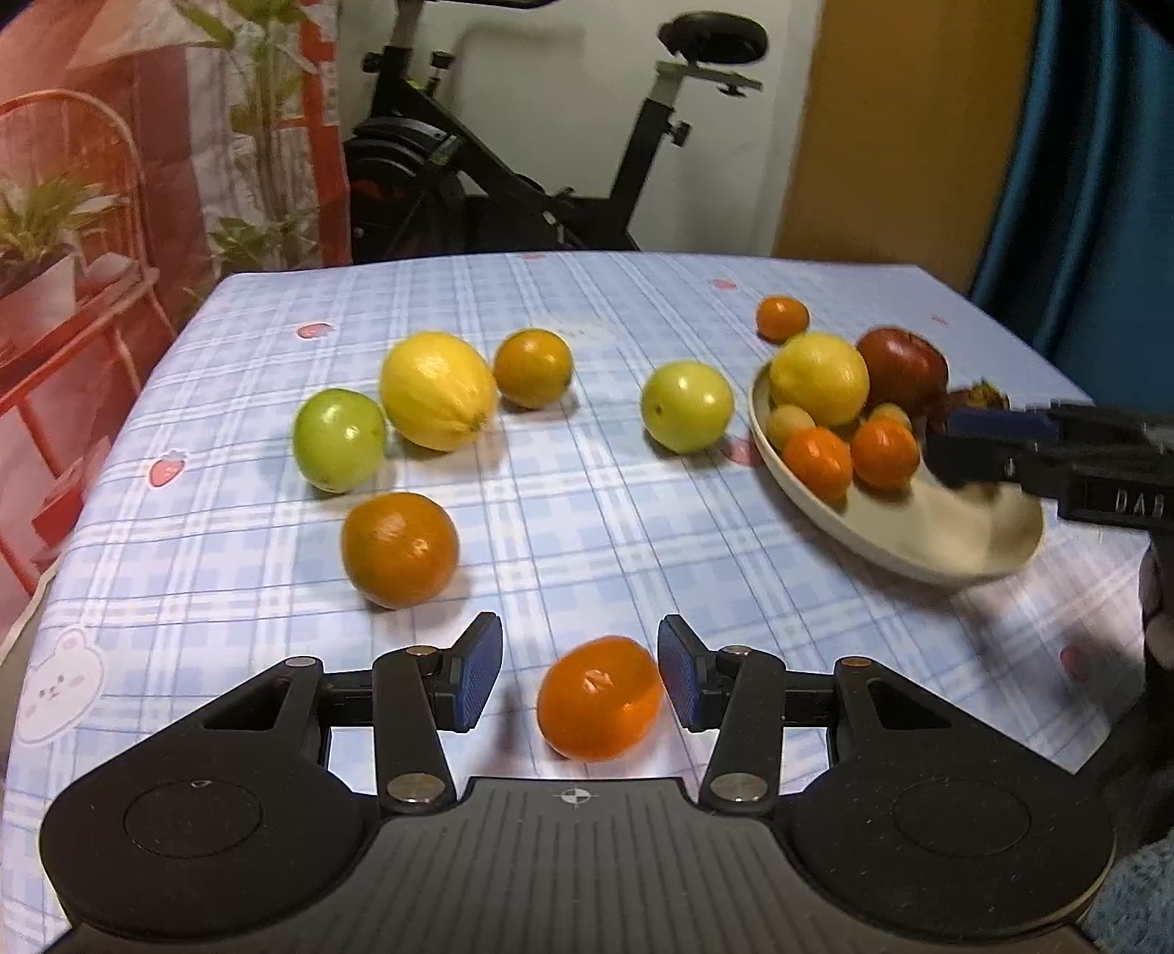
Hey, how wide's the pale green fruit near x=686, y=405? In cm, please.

roughly 4.4 centimetres

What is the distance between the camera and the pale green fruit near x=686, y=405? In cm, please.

The camera is 23.7 centimetres from the pale green fruit near x=686, y=405.

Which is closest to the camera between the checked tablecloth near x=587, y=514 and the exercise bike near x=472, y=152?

the checked tablecloth

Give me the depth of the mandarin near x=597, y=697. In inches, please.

The depth is 5.5 inches.

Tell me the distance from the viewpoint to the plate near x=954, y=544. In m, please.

Depth: 0.229 metres.

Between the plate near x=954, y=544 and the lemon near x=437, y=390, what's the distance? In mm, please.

I get 254 millimetres.

